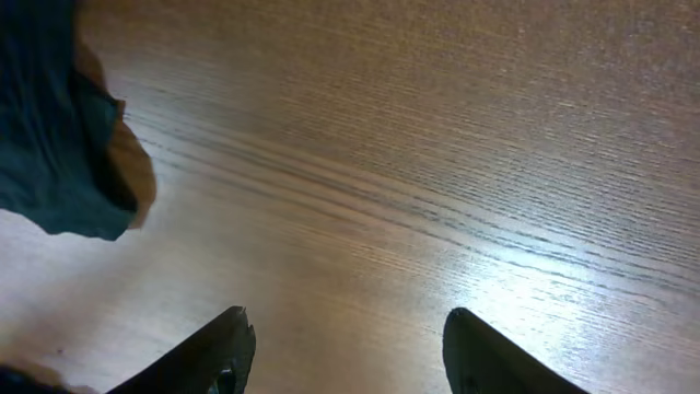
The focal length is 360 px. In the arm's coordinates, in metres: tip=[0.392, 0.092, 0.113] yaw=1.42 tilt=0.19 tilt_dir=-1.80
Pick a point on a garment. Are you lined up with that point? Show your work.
Garment: pixel (61, 184)
Going straight down, the gripper lands at: (389, 172)
Error right in the picture ≈ -0.229 m
Error up in the picture ≈ -0.024 m
Picture right, in the arm's axes = (cos(yaw), sin(yaw)) = (cos(1.42), sin(1.42)) = (0.150, 0.989)
Picture up, in the arm's axes = (-sin(yaw), cos(yaw)) = (-0.989, 0.150)
Move = error right × picture right + error up × picture up = -0.229 × (0.150, 0.989) + (-0.024) × (-0.989, 0.150) = (-0.011, -0.230) m
Goal = tip + move = (0.392, 0.092) + (-0.011, -0.230) = (0.381, -0.138) m
Distance to move = √((-0.011)² + (-0.230)²) = 0.230 m
Lined up (within 0.02 m)? 0.230 ≥ 0.02, so no
